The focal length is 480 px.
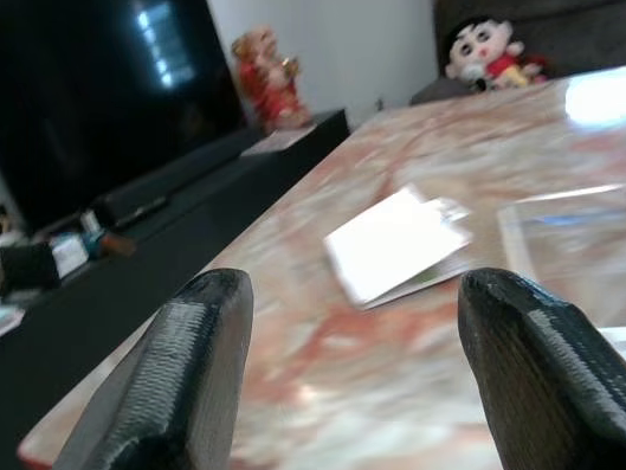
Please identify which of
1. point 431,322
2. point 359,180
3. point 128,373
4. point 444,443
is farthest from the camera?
point 359,180

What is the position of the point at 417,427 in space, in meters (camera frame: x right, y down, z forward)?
(0.051, 0.094, 0.229)

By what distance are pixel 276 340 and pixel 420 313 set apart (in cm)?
10.1

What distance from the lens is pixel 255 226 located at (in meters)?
0.565

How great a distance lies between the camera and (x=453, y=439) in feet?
0.711

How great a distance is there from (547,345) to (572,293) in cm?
25.3

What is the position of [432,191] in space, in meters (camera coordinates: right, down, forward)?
(0.126, -0.047, 0.506)

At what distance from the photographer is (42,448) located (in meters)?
0.297

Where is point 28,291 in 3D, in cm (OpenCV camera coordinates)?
(-60.1, 12.0, 101.6)

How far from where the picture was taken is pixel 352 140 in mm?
828

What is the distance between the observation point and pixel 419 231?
1.198 feet

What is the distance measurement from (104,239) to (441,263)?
94.4cm

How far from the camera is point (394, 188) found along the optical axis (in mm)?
544

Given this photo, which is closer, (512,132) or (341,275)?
(341,275)

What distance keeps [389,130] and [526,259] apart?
1.727ft

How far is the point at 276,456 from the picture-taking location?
237mm

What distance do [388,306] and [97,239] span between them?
93.5 cm

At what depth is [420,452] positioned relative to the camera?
216 millimetres

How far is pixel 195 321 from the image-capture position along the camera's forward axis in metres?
0.070

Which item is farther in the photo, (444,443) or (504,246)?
(504,246)

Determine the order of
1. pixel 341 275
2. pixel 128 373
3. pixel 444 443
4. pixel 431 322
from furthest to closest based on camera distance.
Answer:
pixel 341 275 → pixel 431 322 → pixel 444 443 → pixel 128 373

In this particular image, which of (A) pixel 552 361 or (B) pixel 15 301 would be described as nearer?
(A) pixel 552 361

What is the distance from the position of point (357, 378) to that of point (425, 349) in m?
0.043
